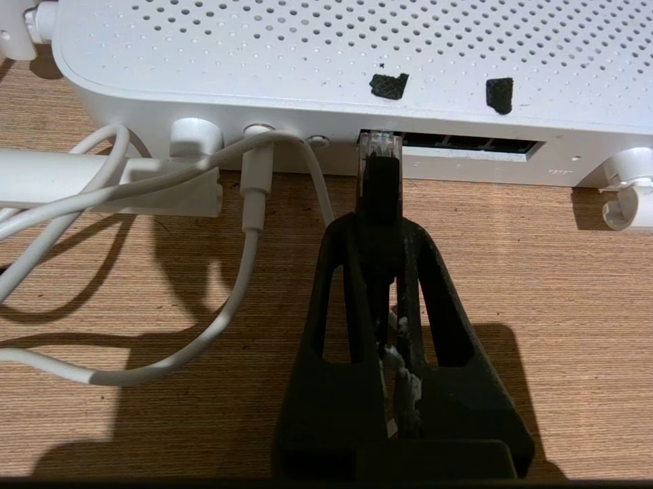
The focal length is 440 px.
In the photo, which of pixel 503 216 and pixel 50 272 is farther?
pixel 503 216

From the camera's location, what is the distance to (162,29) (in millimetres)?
114

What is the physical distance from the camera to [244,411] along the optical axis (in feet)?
0.38

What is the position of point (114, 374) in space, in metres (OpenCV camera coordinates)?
(-0.048, 0.030, 0.102)

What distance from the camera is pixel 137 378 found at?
0.10 metres

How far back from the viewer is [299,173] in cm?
14.5

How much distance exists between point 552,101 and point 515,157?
0.02 metres

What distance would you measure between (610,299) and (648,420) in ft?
0.12

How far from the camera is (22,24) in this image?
4.89 inches

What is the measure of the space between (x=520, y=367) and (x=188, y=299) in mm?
100

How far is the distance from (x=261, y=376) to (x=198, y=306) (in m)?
0.03

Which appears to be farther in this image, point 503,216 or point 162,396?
point 503,216

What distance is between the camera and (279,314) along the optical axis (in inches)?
5.03

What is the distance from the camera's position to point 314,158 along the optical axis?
12.4 centimetres

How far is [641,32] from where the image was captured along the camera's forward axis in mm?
127

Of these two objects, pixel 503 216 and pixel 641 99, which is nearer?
pixel 641 99

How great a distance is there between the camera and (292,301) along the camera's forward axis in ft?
0.43

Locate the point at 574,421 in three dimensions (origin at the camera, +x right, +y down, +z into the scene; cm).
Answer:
(7.3, 5.2, 12.6)

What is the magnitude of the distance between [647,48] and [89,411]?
0.18 meters

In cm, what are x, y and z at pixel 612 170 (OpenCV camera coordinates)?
(8.6, -2.2, 13.0)

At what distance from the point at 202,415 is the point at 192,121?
7.6 centimetres
